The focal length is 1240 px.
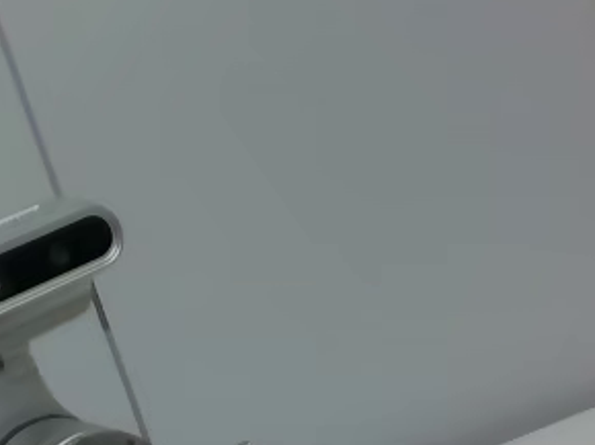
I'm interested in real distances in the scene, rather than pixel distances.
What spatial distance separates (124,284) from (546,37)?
339mm

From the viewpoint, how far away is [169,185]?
81.9 centimetres

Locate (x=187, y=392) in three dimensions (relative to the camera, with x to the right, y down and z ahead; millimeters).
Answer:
(-74, 115, 832)

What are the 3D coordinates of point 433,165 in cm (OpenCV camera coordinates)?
(9.3, -3.9, 86.2)

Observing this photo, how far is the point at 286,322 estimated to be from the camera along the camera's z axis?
33.21 inches

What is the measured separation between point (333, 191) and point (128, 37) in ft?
0.566

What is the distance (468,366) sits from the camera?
2.876 ft

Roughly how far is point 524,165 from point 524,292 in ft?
0.291

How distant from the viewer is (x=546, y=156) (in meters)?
0.883

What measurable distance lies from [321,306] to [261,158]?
0.109 metres

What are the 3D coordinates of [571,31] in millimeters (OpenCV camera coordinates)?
(189, -133, 885)

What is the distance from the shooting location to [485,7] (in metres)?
0.866

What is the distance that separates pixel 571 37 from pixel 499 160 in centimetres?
10.0

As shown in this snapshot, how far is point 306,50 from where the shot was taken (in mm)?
835

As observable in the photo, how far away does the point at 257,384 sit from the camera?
842mm

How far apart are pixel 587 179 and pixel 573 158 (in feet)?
0.059

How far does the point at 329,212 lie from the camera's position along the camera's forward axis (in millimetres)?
845

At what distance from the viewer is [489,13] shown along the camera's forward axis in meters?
0.867
